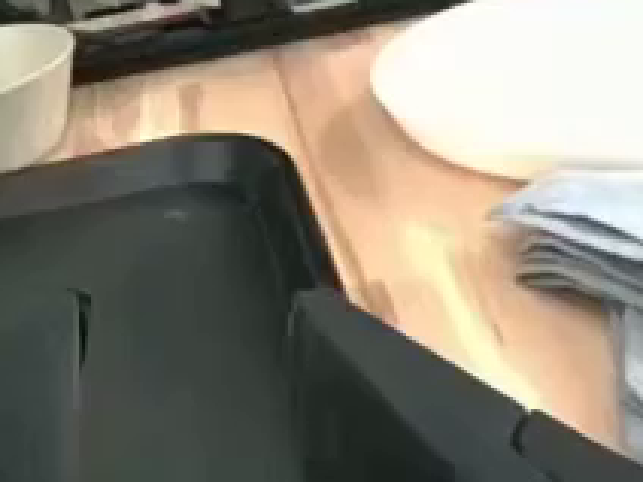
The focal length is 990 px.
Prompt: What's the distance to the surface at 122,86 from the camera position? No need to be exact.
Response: 73 cm

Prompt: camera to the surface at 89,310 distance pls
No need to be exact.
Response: 45 cm

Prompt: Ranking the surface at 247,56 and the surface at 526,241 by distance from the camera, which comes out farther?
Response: the surface at 247,56

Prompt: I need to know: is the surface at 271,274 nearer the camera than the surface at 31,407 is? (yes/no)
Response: no

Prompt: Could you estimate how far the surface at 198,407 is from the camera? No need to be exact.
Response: 38 cm

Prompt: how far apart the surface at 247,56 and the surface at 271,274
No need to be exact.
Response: 32 cm

